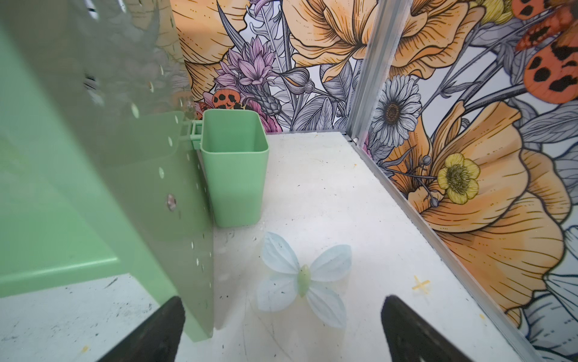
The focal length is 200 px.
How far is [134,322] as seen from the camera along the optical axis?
0.18 metres

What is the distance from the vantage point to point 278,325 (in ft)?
0.59

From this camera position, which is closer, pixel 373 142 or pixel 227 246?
pixel 227 246

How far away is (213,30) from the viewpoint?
0.33 metres

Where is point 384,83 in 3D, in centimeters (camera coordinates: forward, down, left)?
(40.9, -20.4, -20.5)

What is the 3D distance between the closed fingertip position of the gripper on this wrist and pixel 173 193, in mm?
83

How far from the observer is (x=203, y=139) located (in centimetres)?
18.4

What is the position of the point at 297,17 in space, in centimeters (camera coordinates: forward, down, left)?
(34.4, -27.6, -2.5)

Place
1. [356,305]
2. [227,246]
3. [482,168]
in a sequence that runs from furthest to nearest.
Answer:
[482,168] > [227,246] > [356,305]

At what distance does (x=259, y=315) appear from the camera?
184mm

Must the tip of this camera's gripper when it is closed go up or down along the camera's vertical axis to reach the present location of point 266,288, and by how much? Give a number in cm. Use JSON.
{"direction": "down", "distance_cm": 4.0}

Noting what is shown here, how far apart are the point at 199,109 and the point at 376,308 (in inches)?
16.52

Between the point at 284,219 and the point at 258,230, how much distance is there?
0.121ft

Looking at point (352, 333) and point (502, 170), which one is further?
point (502, 170)

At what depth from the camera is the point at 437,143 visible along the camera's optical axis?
31.4 centimetres

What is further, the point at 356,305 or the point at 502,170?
the point at 502,170

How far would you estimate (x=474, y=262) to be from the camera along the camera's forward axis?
0.28 metres

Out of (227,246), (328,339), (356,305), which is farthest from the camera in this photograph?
(227,246)

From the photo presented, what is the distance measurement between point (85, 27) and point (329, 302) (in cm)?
22.6

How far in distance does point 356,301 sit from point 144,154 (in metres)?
0.21

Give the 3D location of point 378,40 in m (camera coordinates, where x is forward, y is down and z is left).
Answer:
(0.382, -0.267, -0.180)

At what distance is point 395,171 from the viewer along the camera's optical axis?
40.9 cm

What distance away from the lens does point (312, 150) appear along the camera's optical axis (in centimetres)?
39.1

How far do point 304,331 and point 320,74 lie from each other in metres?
0.41

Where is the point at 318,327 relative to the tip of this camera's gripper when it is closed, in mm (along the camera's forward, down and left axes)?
(88, 64, -33)

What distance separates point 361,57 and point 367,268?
1.266 ft

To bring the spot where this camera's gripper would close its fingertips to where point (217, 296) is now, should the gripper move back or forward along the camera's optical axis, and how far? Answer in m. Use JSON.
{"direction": "forward", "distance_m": 0.097}
